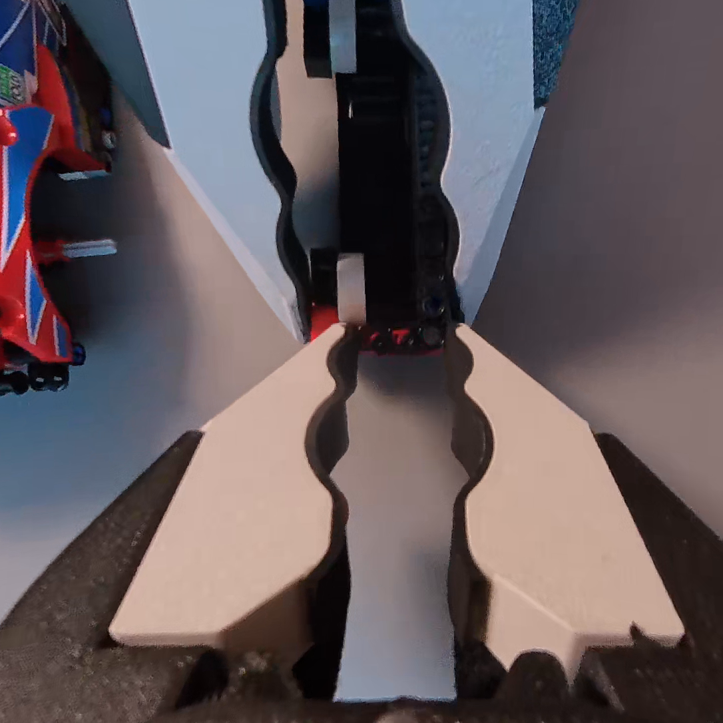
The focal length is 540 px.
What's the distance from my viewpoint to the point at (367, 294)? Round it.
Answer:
6 inches
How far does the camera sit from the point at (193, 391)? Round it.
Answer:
7 inches
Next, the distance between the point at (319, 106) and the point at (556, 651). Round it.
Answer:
7 inches
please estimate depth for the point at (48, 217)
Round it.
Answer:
8 inches
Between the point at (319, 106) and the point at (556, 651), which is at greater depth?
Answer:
the point at (319, 106)
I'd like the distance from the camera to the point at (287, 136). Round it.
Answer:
7 inches
